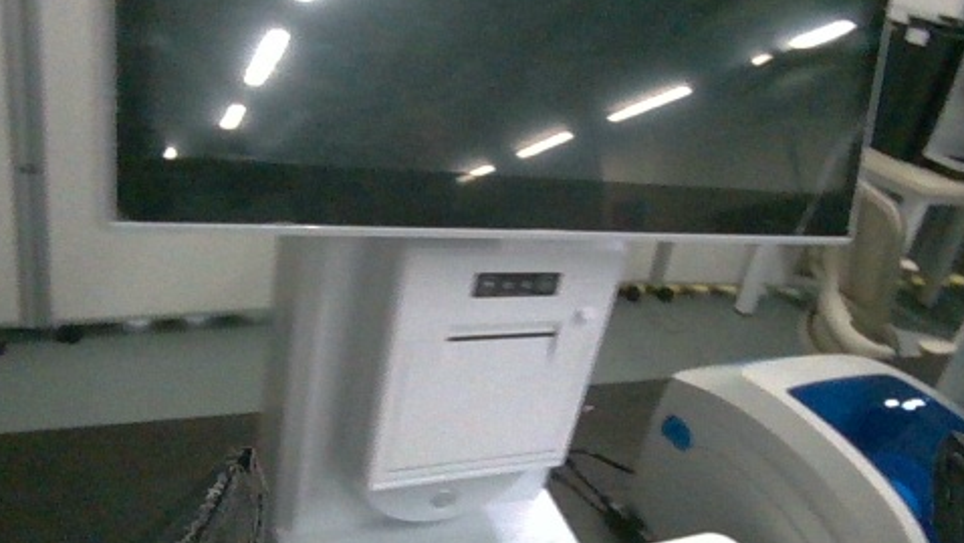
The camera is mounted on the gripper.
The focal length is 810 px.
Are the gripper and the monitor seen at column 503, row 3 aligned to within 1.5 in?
yes
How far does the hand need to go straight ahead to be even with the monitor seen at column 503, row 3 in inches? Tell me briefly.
Approximately 11 in.
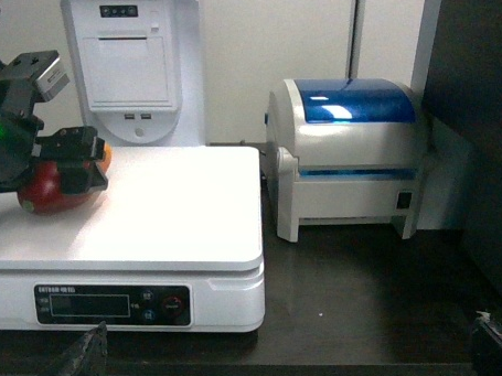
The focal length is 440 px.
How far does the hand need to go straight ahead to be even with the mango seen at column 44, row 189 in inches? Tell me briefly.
Approximately 11 in.
